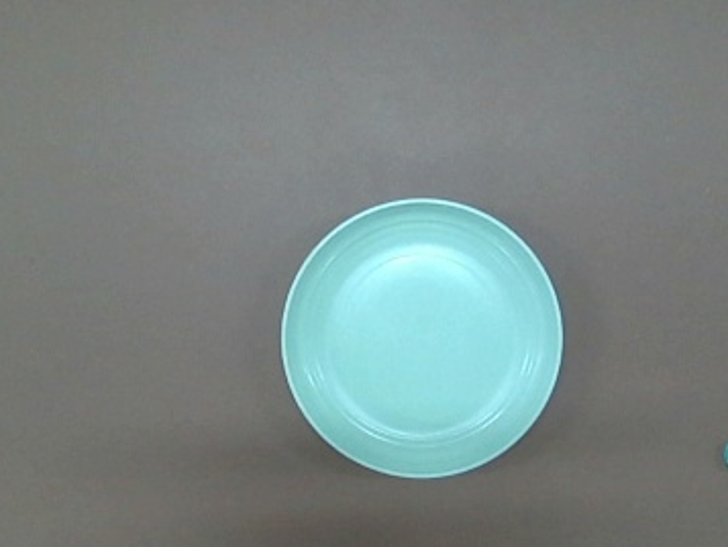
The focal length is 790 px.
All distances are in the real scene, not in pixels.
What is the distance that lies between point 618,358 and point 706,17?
248 millimetres

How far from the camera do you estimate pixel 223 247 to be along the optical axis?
22.94 inches

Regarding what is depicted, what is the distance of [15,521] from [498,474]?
1.214 feet

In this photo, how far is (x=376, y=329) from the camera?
0.571 metres

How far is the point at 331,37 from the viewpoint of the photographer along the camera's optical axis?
1.892 feet

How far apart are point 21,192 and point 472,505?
40.5cm

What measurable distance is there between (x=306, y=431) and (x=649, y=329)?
0.263 metres

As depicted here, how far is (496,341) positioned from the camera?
1.858 feet

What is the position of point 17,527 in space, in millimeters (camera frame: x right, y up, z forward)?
(-266, -195, 593)

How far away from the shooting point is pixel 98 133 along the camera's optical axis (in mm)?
584

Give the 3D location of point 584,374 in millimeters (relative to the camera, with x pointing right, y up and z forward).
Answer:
(162, -74, 574)

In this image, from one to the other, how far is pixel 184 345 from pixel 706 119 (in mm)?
411

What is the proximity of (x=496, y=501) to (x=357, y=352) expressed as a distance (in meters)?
0.153

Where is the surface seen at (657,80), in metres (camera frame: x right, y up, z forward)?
(0.208, 0.136, 0.568)

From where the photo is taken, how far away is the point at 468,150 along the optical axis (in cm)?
57.4

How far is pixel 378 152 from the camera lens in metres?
0.577

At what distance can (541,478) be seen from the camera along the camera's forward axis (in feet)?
1.890

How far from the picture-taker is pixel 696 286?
1.869 feet
